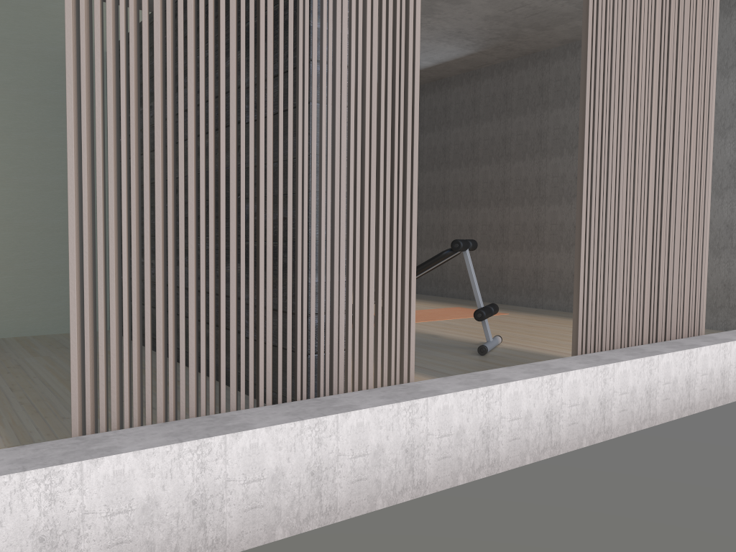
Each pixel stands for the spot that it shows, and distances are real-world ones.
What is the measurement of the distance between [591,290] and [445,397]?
1108 mm

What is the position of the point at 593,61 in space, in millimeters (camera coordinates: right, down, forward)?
(959, -913, 2712)

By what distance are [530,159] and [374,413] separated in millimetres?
5677

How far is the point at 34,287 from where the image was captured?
4674 mm

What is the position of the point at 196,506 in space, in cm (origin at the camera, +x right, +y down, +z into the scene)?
(-42, 56, 155)

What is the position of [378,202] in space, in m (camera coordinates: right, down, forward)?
(0.03, -0.24, 2.11)

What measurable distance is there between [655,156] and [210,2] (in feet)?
7.41

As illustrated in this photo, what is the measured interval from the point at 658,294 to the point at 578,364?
2.92ft

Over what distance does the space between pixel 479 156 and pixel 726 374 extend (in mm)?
4859

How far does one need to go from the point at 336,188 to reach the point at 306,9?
53 centimetres

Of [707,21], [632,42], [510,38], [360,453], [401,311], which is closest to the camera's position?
[360,453]

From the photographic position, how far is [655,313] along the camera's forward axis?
10.2 ft

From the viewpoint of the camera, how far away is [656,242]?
3.10 m

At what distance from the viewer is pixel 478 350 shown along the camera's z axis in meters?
4.12

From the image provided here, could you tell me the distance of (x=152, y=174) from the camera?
4062 millimetres

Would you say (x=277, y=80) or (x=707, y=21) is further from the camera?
(x=707, y=21)

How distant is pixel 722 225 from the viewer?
5366 mm

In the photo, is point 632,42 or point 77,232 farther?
point 632,42

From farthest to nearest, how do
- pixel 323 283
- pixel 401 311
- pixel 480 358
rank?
pixel 480 358, pixel 401 311, pixel 323 283

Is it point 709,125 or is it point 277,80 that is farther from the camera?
point 709,125

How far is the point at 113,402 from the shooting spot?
1.62 meters

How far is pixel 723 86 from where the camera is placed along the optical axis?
5.33 m

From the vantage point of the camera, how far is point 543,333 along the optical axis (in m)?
5.10
